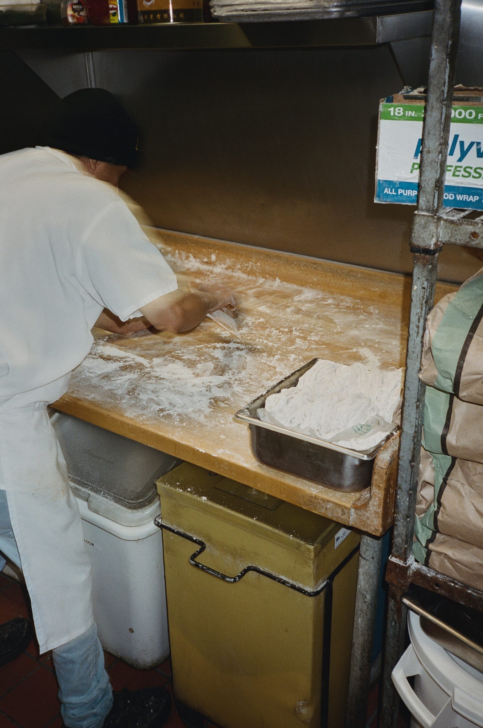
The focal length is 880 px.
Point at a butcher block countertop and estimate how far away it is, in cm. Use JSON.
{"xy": [249, 365], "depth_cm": 212.7}
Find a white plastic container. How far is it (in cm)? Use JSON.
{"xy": [121, 537], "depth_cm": 210.0}
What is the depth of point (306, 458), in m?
1.70
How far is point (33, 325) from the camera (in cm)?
186.1
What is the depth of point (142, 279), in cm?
182.1
